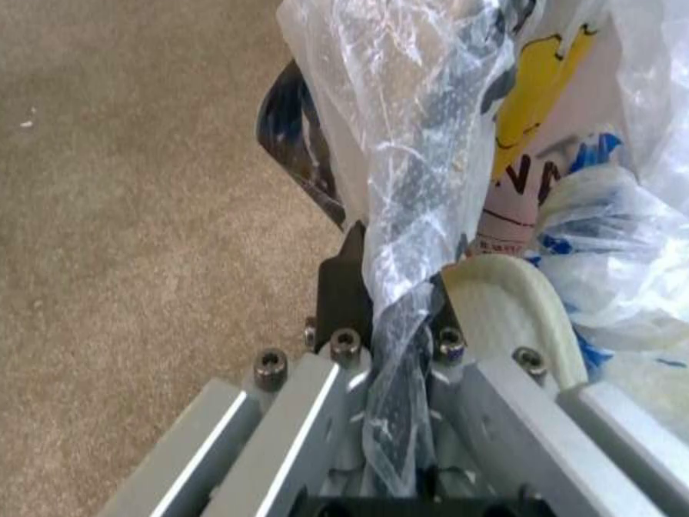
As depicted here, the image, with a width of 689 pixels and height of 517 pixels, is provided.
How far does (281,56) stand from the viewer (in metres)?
0.561

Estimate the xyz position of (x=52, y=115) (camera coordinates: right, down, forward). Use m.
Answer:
(-0.368, -0.135, 0.463)

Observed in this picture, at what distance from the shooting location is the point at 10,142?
17.16 inches

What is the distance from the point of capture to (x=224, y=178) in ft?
1.446

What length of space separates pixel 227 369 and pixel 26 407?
6.40 inches

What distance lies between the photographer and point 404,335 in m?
0.097

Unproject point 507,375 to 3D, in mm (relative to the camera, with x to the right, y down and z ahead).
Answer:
(36, 19, 84)

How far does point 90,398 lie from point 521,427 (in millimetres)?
352

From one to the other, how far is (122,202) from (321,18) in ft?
1.253

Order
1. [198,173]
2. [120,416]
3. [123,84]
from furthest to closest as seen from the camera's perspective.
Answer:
[123,84] → [198,173] → [120,416]

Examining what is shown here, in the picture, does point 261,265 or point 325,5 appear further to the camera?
point 261,265

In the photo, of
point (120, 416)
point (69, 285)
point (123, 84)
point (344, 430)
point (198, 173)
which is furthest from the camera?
point (123, 84)

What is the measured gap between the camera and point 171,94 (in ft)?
1.644

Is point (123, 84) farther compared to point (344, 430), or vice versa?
point (123, 84)

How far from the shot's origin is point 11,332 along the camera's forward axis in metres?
0.332

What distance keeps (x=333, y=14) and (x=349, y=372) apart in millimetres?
76

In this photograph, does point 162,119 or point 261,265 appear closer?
point 261,265

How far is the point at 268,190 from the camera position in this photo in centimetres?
43.9

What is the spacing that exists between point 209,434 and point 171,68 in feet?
1.819

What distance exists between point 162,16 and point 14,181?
0.964 ft

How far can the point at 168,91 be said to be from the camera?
504mm

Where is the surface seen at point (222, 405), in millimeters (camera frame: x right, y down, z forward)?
(-26, 23, 80)

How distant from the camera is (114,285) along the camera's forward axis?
363 mm
